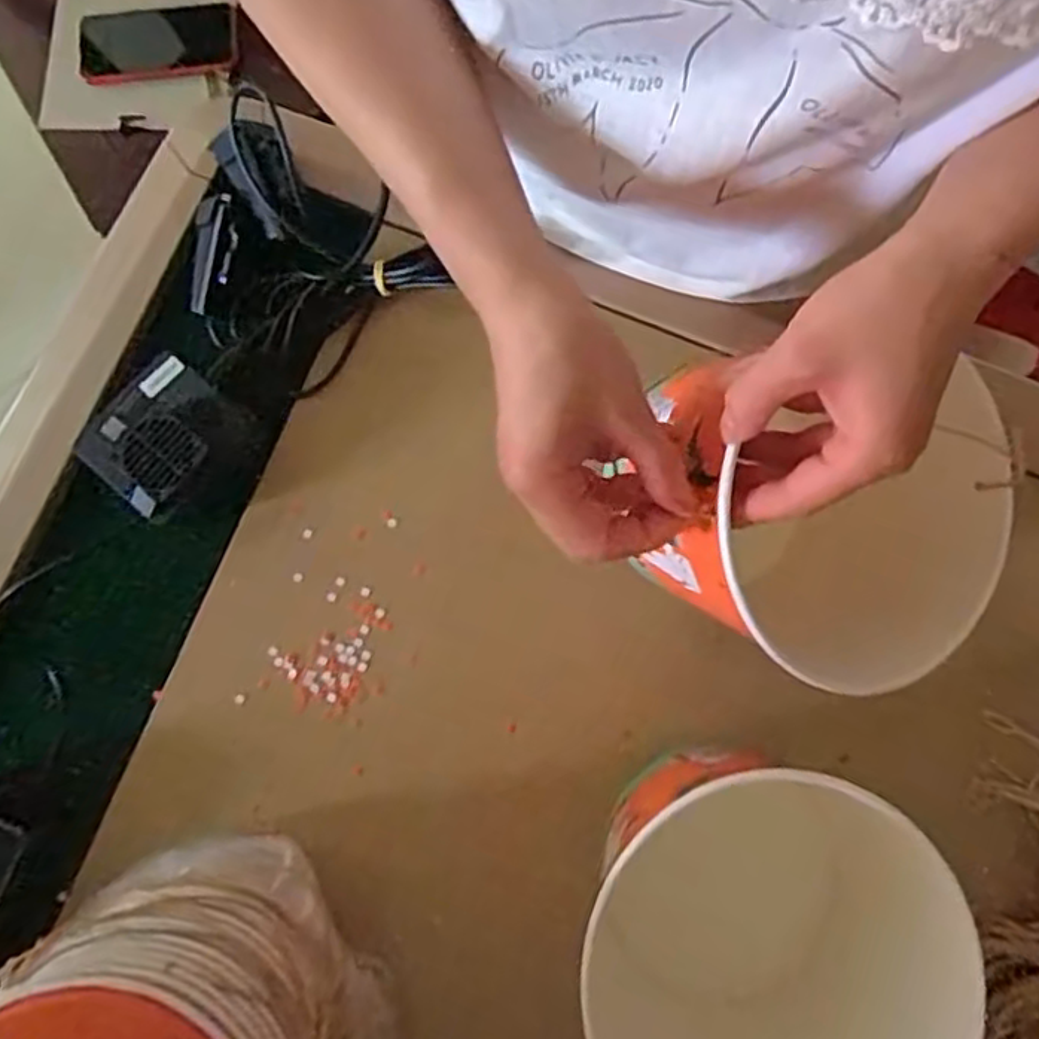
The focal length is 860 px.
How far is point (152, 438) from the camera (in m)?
0.47
